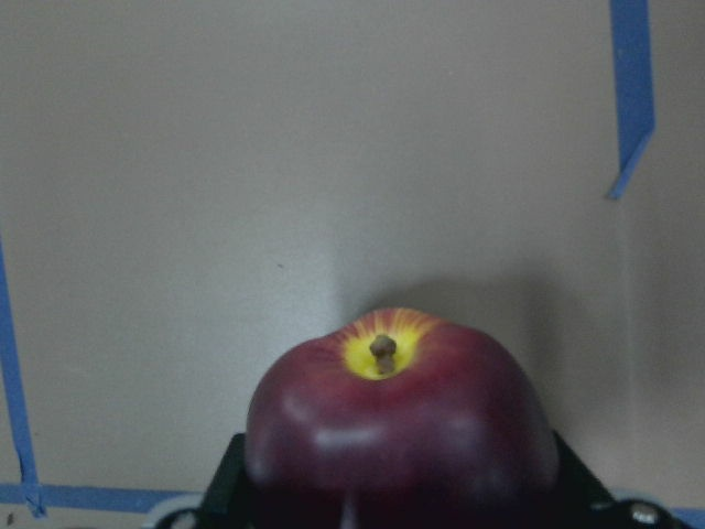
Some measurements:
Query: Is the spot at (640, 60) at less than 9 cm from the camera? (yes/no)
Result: No
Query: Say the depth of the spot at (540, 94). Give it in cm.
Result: 15.5 cm
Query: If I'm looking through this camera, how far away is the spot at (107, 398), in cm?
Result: 20.7 cm
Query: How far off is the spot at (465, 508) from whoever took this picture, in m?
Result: 0.109 m
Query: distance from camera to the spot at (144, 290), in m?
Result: 0.198 m
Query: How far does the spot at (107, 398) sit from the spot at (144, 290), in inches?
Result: 1.9 in
